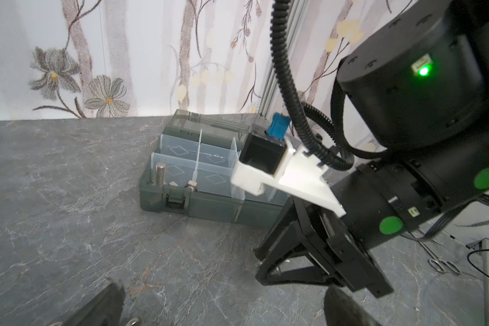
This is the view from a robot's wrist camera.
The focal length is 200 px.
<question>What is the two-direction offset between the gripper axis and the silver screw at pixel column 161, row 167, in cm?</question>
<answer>Move 8.9 cm to the left and 3.4 cm down.</answer>
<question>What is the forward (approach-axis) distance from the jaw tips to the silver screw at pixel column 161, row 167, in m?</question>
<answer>Something like 0.211 m.</answer>
